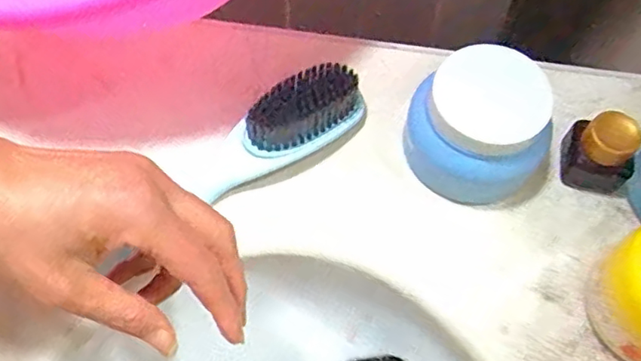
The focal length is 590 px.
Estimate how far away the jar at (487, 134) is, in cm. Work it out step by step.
Opposite edges: (479, 43), (479, 205)
Real size ≈ 9.8 cm
Size in pixels = 205 − 43 = 162 px
Depth = focal length × real size ÷ size in pixels = 590 × 9.8 ÷ 162 = 35.7 cm
